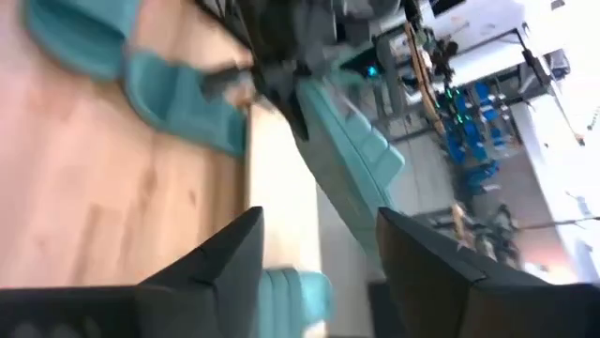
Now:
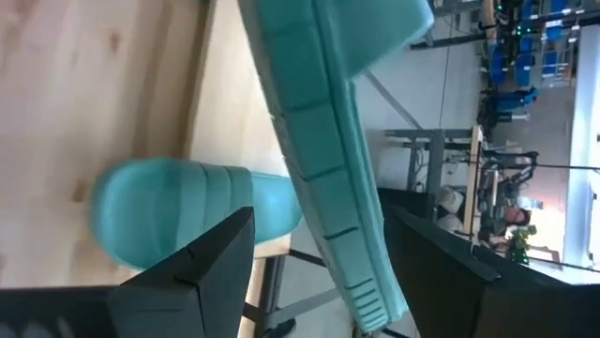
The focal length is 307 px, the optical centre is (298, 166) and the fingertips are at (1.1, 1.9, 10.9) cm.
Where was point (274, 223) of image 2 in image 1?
[311, 310]
